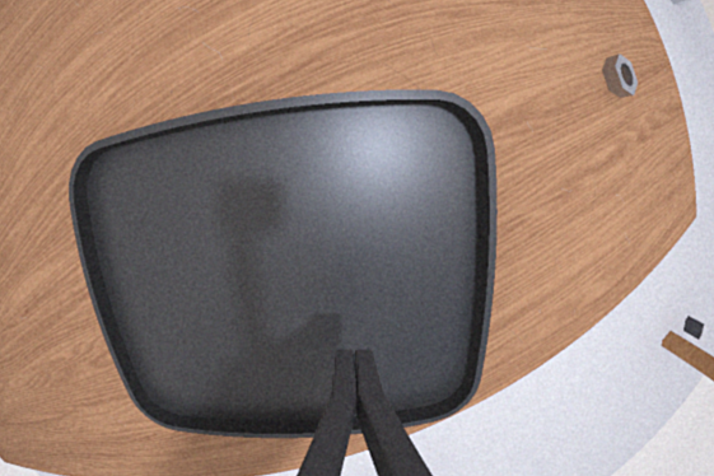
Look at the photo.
The nut within 50 centimetres of the fingers' ends? Answer yes or no. Answer: Yes.
How far away is the tray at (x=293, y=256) from the hand's fingertips (cm)? Round it. Just the number. Answer: 7
What move in the plane normal to the approach direction makes the tool tip face the spot at (x=94, y=52) head-on (cm)? Round it. Just the number. Positive means right and down. Answer: [-19, -18]
Where does the spot at (x=385, y=112) sit relative to the end effector, in its frame, along all three axes (cm)? Round it. Just the number. Use signs: + is right and down and forward. Answer: [2, -11, 8]
Does aligning the hand with the spot at (x=624, y=281) involve moving right? Answer yes or no. Answer: Yes.
